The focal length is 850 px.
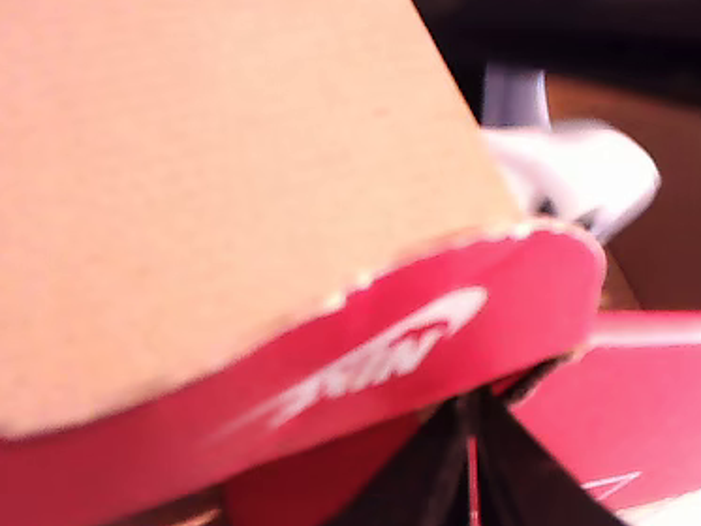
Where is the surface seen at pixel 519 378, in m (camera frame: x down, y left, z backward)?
(0.018, -0.026, -0.129)

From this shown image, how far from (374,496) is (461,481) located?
0.63 inches

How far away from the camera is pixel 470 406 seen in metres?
0.123

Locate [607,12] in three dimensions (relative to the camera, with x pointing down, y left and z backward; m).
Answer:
(-0.051, -0.052, -0.166)

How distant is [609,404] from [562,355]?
3.6 centimetres

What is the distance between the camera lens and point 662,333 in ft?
0.427

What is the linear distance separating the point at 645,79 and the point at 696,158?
145 millimetres

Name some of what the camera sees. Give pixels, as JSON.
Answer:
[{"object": "raised lid", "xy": [111, 111]}]

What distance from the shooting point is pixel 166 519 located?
19.8 cm

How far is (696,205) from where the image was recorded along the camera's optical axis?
32.3 centimetres

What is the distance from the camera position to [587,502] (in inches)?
3.67

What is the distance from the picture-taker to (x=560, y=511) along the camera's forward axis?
0.092m

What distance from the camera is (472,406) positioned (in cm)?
12.3

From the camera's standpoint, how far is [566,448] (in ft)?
0.546
